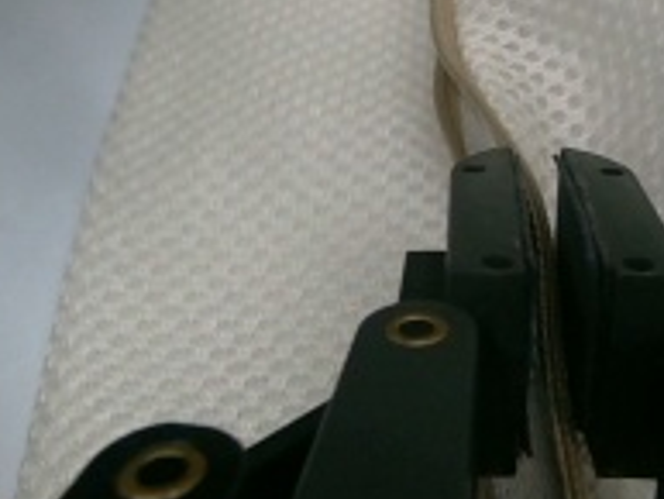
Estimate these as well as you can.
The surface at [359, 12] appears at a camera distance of 6 inches.
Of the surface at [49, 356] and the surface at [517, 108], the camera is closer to the surface at [517, 108].
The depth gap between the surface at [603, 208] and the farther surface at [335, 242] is 2 inches.
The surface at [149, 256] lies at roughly 6 inches from the camera.
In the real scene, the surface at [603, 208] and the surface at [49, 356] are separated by 4 inches, point to point.
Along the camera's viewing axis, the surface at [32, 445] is 5 inches out.
